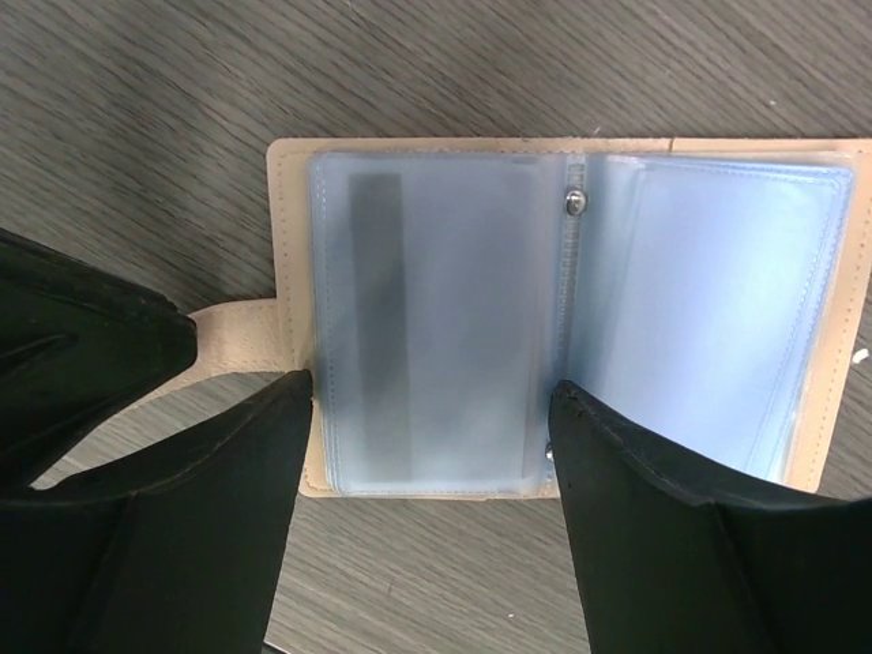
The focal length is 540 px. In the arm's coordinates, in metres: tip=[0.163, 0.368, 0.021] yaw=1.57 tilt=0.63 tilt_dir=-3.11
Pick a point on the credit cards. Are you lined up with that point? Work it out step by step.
Credit cards: at (375, 314)
Spot straight below the gripper: (428, 390)
Error right in the picture ~ -0.014 m
Error up in the picture ~ 0.023 m
Picture right, in the arm's axes = (cos(yaw), sin(yaw)) = (cos(1.57), sin(1.57)) = (0.001, 1.000)
Picture up, in the arm's axes = (-sin(yaw), cos(yaw)) = (-1.000, 0.001)
Move = error right * picture right + error up * picture up = -0.014 * (0.001, 1.000) + 0.023 * (-1.000, 0.001) = (-0.023, -0.014) m
Target = tip + move = (0.163, 0.368) + (-0.023, -0.014) = (0.140, 0.354) m
Distance to move = sqrt((-0.023)**2 + (-0.014)**2) = 0.027 m
Lined up (within 0.02 m)? 0.027 >= 0.02, so no
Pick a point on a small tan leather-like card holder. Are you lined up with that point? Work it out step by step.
Small tan leather-like card holder: at (681, 300)
Spot straight below the gripper: (428, 390)
Error right in the picture ~ 0.066 m
Error up in the picture ~ 0.028 m
Picture right, in the arm's axes = (cos(yaw), sin(yaw)) = (cos(1.57), sin(1.57)) = (0.001, 1.000)
Picture up, in the arm's axes = (-sin(yaw), cos(yaw)) = (-1.000, 0.001)
Move = error right * picture right + error up * picture up = 0.066 * (0.001, 1.000) + 0.028 * (-1.000, 0.001) = (-0.028, 0.066) m
Target = tip + move = (0.163, 0.368) + (-0.028, 0.066) = (0.135, 0.434) m
Distance to move = sqrt((-0.028)**2 + 0.066**2) = 0.072 m
Lined up (within 0.02 m)? 0.072 >= 0.02, so no
